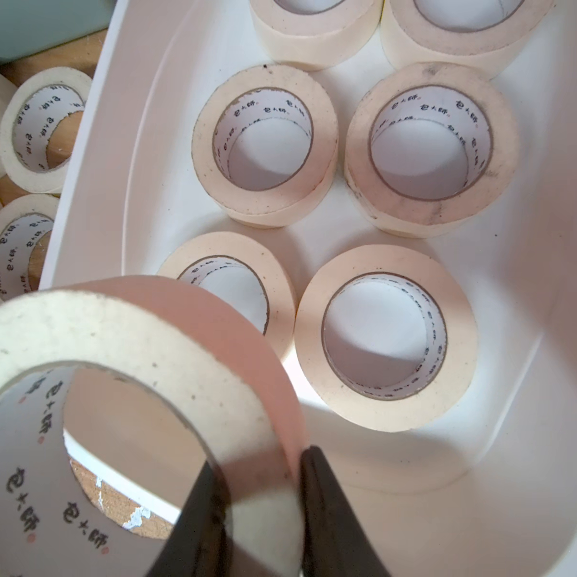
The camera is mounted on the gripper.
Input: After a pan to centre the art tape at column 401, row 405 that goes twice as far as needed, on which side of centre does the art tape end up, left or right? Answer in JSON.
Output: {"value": "left"}
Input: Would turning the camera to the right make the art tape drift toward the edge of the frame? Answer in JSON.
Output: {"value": "no"}
